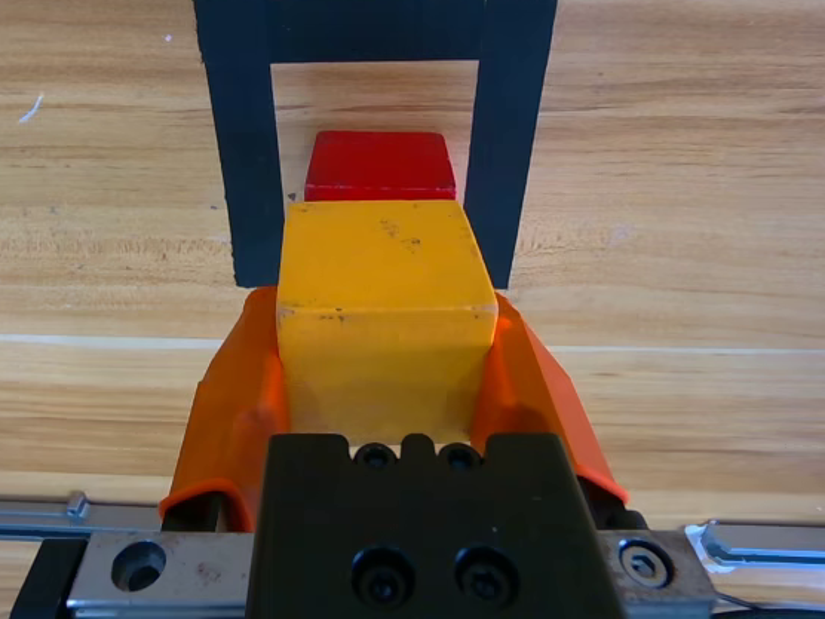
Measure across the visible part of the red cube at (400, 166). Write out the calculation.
True size ≈ 3.9 cm
Edge pixels: (310, 166), (450, 166)
Size in the image = 450 − 310 = 140 px
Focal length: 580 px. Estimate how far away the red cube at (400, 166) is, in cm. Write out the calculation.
Depth = focal length × true size / size in the image = 580 × 3.9 / 140 = 16.2 cm
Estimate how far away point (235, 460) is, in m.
0.097
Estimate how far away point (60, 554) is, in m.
0.082
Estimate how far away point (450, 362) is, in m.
0.125
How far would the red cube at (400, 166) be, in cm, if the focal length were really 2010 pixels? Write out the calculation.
Depth = focal length × true size / size in the image = 2010 × 3.9 / 140 = 56.0 cm
